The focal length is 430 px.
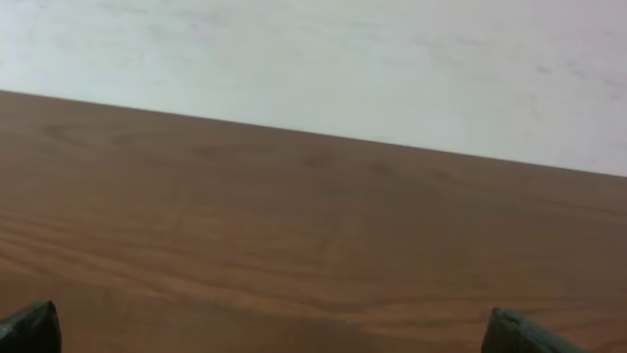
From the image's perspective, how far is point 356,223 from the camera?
0.441 meters

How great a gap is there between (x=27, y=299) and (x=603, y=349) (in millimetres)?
430

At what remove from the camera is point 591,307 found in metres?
0.385

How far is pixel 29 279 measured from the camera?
1.006 feet

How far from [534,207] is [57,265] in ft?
1.645

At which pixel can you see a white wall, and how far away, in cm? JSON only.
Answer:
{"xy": [276, 24], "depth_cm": 55.2}

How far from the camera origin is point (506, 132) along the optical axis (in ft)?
1.994

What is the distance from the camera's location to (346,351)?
302 mm

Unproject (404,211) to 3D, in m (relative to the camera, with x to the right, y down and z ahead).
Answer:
(0.096, 0.037, 0.476)

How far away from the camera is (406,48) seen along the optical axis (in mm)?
560

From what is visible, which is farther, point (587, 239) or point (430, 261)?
point (587, 239)

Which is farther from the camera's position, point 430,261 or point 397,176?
point 397,176

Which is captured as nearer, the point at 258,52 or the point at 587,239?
the point at 587,239

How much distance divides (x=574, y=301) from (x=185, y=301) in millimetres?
325

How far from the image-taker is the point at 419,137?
61.7cm

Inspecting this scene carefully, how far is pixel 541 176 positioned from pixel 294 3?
394mm

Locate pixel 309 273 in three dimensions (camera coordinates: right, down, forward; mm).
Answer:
(-4, 82, 364)

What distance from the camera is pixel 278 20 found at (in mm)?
549
